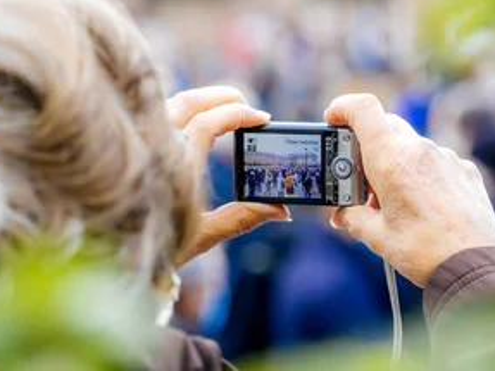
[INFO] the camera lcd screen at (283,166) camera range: 148 centimeters
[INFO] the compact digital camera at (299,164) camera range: 148 centimeters
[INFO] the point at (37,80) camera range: 109 centimeters
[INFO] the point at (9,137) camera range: 109 centimeters
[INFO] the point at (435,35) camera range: 86 centimeters
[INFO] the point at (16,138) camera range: 109 centimeters
